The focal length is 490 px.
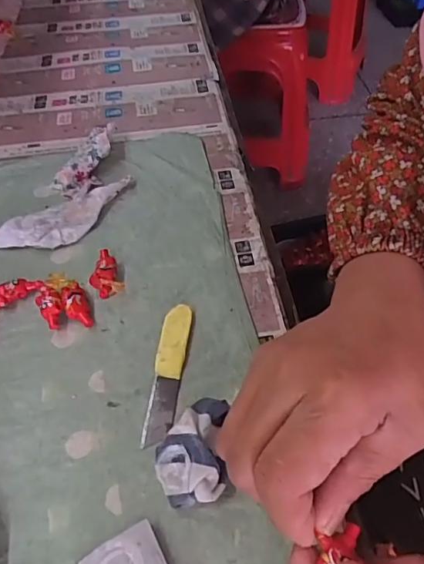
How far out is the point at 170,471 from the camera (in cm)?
30.1

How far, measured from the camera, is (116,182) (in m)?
0.464

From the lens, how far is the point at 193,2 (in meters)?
0.726

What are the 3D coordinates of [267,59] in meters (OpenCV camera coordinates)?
(0.139, -0.563, 1.204)

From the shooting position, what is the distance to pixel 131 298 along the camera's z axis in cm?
39.5

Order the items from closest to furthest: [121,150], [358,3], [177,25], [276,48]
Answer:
1. [121,150]
2. [177,25]
3. [276,48]
4. [358,3]

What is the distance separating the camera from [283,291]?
0.409 metres

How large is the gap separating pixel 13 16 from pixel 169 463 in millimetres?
671

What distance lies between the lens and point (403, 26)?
1957mm

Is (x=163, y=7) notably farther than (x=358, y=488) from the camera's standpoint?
Yes

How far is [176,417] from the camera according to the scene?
336 mm

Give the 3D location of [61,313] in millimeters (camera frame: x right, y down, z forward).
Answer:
(-113, 24, 380)

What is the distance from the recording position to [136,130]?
0.532 meters

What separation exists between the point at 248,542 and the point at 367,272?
0.547ft

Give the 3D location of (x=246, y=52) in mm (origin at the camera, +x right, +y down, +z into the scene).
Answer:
(85, -569, 1183)

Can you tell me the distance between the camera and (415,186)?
297mm

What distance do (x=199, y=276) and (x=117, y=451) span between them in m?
0.148

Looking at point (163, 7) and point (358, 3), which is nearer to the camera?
point (163, 7)

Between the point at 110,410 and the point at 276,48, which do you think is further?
the point at 276,48

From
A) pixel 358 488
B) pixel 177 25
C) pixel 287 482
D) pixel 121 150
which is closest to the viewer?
pixel 287 482

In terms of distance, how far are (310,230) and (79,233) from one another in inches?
38.05

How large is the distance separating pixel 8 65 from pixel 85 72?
0.104m

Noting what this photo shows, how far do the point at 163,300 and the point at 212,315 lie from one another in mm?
42
